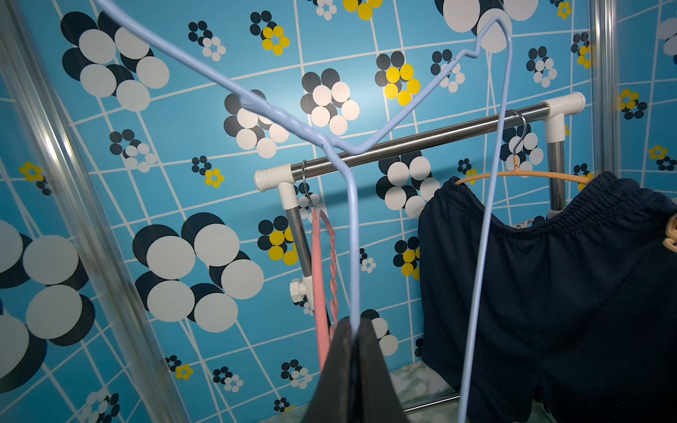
By how much does the camera's distance to point <379, 180> exceed its distance to point <542, 118>? A rough figure will do. Use a full sentence. -> The distance from the camera to point <379, 180> minus the distance to point <542, 118> comes out to 24 cm.
For this image, determine the depth of point <205, 93>. A rough figure will do. Use a full sentence. -> From the lens, point <205, 93> is about 48 cm away.
How far is point <319, 391> to point <542, 118>? A rough figure will do. Use a full sentence. -> Measured in 3D, the distance from point <319, 391> to point <542, 118> is 43 cm.
How far is point <313, 69> from me, looking through this camera? A rough figure will do. Use a full sentence. -> The distance from the camera to point <313, 69> is 52 cm.
